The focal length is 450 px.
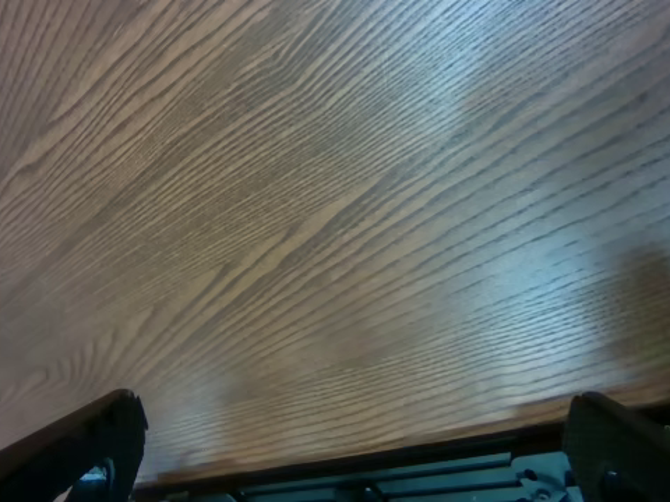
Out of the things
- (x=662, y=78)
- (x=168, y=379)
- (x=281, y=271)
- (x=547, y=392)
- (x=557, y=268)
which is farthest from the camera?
(x=168, y=379)

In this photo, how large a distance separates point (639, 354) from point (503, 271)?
0.299 ft

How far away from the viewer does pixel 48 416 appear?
617 millimetres

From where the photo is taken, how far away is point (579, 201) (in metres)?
0.227

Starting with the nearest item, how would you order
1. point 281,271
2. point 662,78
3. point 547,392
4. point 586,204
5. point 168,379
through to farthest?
point 662,78, point 586,204, point 547,392, point 281,271, point 168,379

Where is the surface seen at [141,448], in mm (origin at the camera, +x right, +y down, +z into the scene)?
(-40, 41, 96)

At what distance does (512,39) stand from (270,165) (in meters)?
0.158

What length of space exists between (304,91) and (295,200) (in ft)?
0.229

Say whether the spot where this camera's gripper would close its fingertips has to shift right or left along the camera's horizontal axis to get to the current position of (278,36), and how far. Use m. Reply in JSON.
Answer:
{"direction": "left", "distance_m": 0.035}

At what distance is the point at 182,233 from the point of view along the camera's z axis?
1.158 feet

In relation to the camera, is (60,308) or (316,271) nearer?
(316,271)

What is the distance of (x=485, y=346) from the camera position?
0.292 m

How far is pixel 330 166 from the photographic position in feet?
0.905

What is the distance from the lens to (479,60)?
8.49 inches

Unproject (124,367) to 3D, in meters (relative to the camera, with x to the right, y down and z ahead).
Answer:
(-0.218, 0.121, 0.480)

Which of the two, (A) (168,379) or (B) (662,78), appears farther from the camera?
(A) (168,379)

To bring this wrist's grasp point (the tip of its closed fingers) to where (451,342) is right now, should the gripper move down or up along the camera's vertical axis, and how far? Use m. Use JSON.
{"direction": "down", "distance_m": 0.027}

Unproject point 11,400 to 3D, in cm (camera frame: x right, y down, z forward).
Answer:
(-44.4, 20.7, 63.8)

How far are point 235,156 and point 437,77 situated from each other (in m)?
0.140

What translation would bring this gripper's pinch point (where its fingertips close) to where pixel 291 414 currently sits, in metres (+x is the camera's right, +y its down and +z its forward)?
(-0.043, 0.112, 0.312)

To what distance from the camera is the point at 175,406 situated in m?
0.477

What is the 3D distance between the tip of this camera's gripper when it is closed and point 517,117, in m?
0.183

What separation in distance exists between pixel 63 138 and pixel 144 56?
0.380 feet

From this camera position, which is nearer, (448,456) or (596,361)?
(596,361)

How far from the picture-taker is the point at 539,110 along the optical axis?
0.215 meters

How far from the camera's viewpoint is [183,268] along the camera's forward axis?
37.1cm

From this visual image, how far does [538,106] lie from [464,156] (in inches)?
1.71
